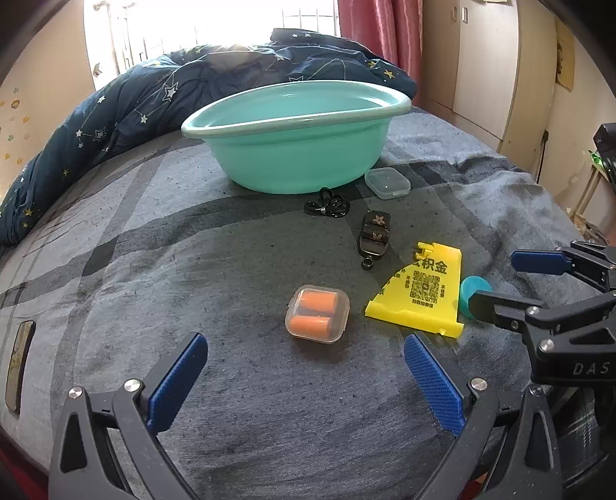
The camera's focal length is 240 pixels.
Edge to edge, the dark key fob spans 25 millimetres.
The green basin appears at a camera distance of 163 millimetres.
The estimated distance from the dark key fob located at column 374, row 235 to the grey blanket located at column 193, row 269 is 150 millimetres.
